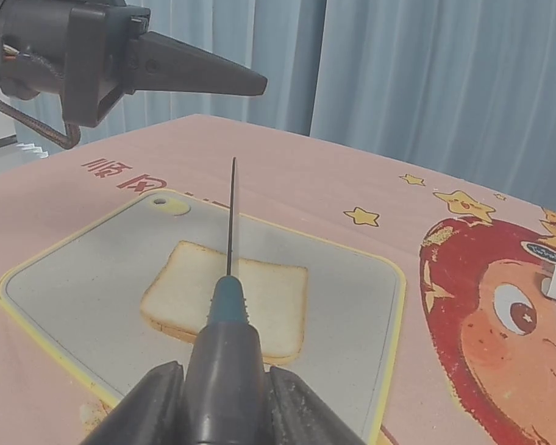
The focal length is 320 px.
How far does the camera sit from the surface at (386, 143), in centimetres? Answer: 94.5 centimetres
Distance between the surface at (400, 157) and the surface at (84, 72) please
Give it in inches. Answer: 38.3 inches
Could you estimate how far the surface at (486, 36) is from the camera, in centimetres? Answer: 68.9 centimetres
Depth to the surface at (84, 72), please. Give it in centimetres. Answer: 12.9 centimetres
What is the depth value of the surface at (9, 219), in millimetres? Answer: 239 millimetres
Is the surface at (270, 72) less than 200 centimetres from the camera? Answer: yes
